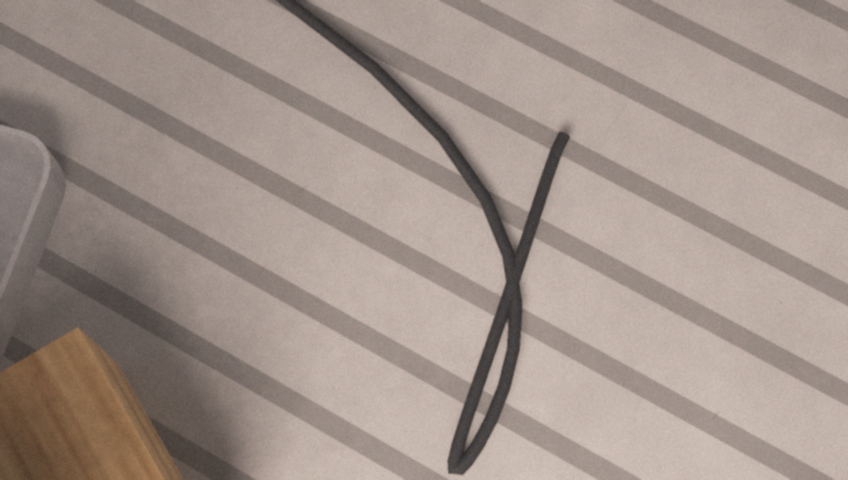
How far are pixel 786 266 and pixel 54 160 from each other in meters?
0.29

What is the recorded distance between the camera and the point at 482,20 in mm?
560

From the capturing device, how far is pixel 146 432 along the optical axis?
0.47 meters

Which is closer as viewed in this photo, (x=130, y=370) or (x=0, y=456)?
(x=0, y=456)

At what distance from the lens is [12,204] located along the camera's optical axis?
20.99 inches

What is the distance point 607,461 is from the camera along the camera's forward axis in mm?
505

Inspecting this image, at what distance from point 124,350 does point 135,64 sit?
0.12m

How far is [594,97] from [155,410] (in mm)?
218

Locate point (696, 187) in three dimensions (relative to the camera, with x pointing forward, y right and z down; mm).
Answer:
(538, 111, -21)

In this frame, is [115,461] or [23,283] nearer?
[115,461]

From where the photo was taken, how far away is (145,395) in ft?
1.68

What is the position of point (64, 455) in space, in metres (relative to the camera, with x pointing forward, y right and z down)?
(0.445, -0.121, 0.072)

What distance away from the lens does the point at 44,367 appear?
454 mm

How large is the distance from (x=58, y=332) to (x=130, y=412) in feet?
0.25

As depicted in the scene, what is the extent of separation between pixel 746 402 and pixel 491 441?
0.10 metres

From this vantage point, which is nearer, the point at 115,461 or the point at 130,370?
the point at 115,461

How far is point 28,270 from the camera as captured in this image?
20.48 inches

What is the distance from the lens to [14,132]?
52.0 centimetres

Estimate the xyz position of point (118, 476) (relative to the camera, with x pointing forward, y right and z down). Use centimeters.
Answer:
(44.3, -10.2, 7.9)

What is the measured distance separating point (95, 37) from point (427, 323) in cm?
18.7

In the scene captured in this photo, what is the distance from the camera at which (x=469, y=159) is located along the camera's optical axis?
542 mm
